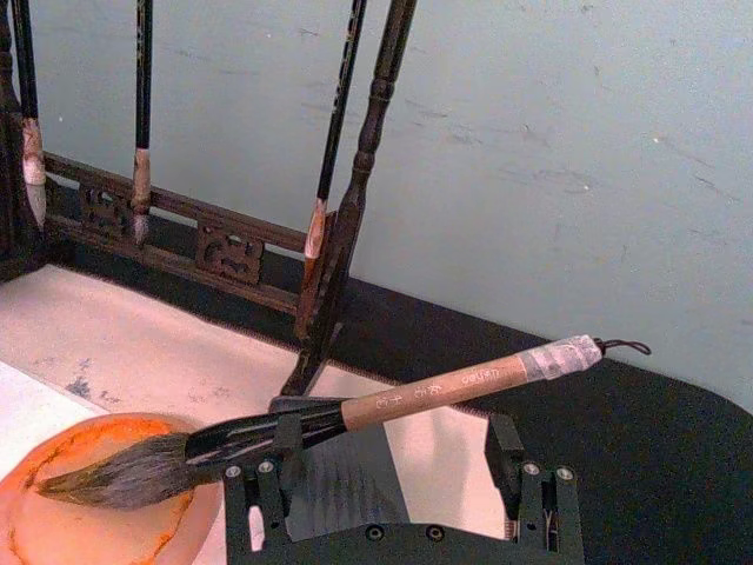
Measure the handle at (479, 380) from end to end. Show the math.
Actual span ≈ 11.3 cm
Edges: (344, 418), (599, 347)
Apparent span = √((599 - 344)² + (418 - 347)²) = 265 px
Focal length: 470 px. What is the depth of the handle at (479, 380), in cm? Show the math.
Distance from the camera = focal length × actual span / apparent span = 470 × 11.3 / 265 = 20.0 cm
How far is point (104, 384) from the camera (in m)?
0.290
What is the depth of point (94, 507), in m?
0.203
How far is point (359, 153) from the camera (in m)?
0.266
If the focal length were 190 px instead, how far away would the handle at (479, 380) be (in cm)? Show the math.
Distance from the camera = focal length × actual span / apparent span = 190 × 11.3 / 265 = 8.1 cm
